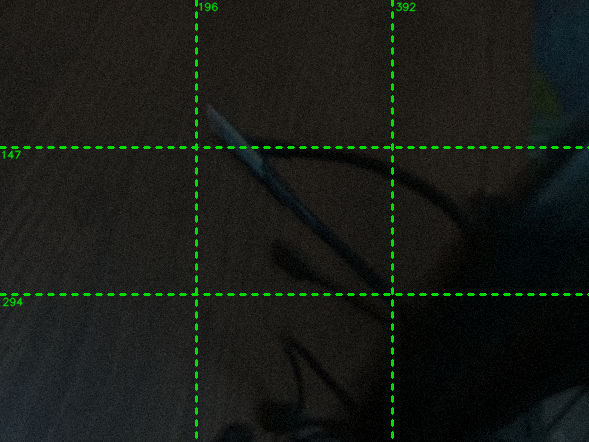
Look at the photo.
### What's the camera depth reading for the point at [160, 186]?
522 millimetres.

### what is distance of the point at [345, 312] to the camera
517 millimetres.

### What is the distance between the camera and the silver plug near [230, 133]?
561 millimetres.

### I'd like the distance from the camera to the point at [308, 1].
655 millimetres.

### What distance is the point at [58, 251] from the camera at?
476 millimetres.

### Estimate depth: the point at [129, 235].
497 millimetres.

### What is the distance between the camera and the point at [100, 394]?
442 millimetres.

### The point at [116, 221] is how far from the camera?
499 millimetres.

